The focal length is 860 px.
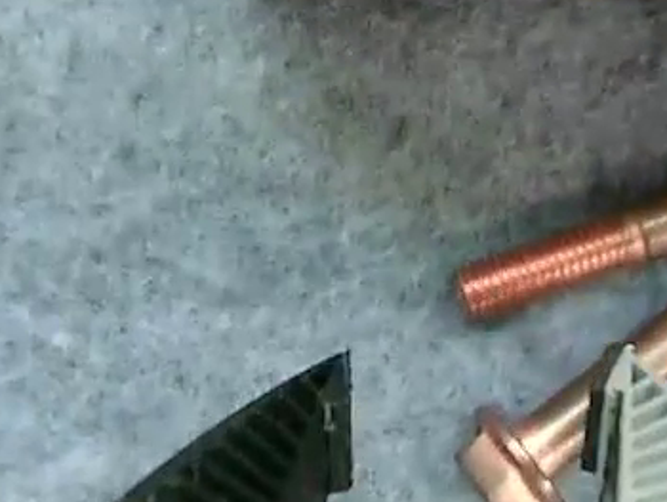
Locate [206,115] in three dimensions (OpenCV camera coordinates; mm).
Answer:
(-19, -21, 134)

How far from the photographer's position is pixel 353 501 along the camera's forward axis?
13.9 cm

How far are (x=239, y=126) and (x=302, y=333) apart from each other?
0.110ft

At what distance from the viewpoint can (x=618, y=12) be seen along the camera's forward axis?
13.4 cm

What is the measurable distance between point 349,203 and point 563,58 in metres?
0.04

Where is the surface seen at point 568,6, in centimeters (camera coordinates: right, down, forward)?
(3.7, -3.9, 13.4)

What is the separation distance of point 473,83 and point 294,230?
0.04 meters

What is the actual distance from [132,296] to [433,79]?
58 millimetres

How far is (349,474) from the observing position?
4.78 inches

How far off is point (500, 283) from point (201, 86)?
5.5cm

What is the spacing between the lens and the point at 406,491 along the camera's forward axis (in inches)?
5.47

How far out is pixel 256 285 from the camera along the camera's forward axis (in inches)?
5.36

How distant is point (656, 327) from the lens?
131 mm

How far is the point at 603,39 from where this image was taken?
134 millimetres

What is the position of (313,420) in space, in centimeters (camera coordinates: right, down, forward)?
(-0.3, 2.2, 11.3)

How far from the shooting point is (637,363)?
0.381 ft

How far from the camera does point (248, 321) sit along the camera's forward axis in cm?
13.7

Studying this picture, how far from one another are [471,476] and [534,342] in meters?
0.02
